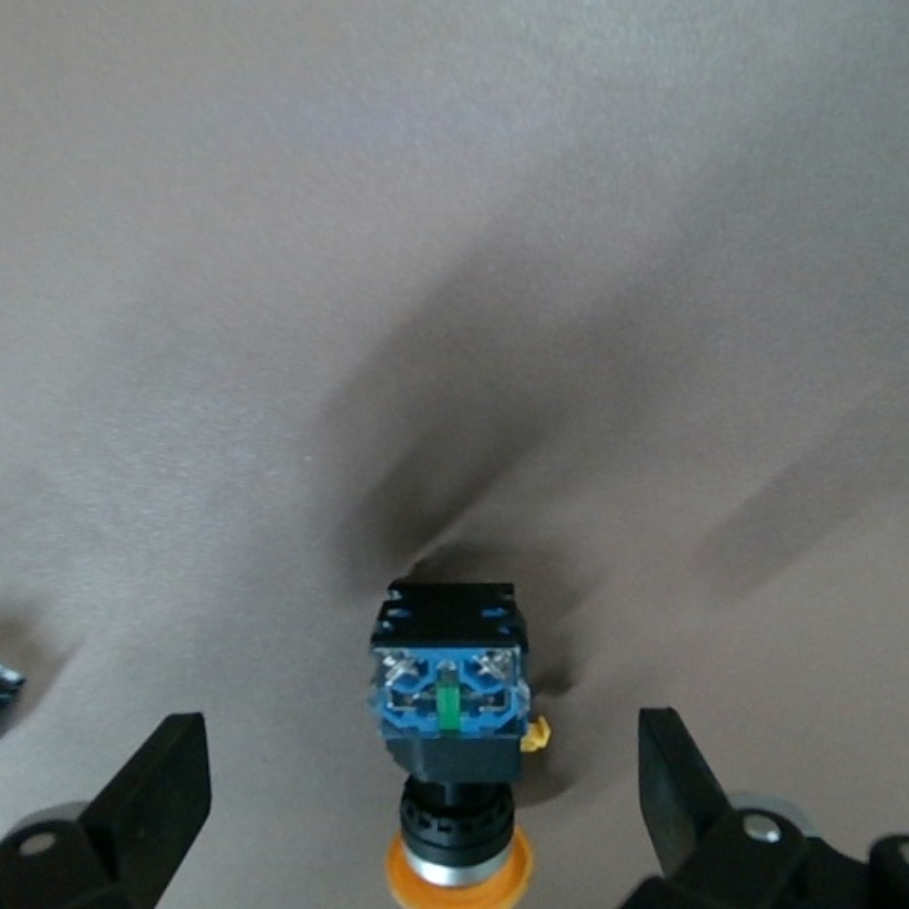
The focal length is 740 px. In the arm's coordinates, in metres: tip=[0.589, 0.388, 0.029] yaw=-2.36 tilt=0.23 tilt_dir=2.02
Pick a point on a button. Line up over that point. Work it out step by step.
Button: at (451, 730)
Spot straight below the gripper: (424, 721)
Offset right in the image ~ 0.006 m
Offset up in the image ~ -0.003 m
Image right, in the arm's axes = (cos(yaw), sin(yaw)) = (cos(-2.36), sin(-2.36)) = (-0.710, -0.704)
Image up, in the arm's axes = (-sin(yaw), cos(yaw)) = (0.704, -0.710)
Move = offset right * image right + offset up * image up = 0.006 * (-0.710, -0.704) + (-0.003) * (0.704, -0.710) = (-0.006, -0.002) m
New position = tip + move = (0.589, 0.388) + (-0.006, -0.002) = (0.583, 0.386) m
Length of the move = sqrt((-0.006)**2 + (-0.002)**2) = 0.006 m
Already lined up (within 0.02 m)? 0.006 < 0.02, so yes
